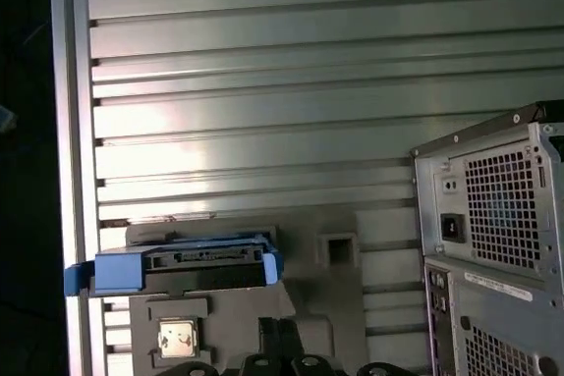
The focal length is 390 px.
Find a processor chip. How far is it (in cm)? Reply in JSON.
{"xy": [177, 334], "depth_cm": 34.6}
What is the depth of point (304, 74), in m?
0.378
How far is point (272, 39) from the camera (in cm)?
37.9
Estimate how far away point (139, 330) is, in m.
0.357
